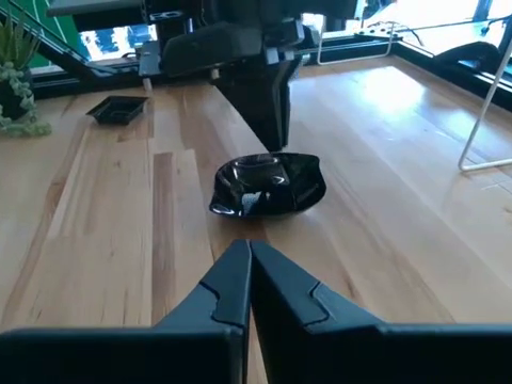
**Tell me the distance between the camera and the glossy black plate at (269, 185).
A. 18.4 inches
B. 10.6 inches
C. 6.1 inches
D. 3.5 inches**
B. 10.6 inches

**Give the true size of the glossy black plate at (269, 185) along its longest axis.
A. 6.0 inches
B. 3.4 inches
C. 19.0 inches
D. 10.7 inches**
B. 3.4 inches

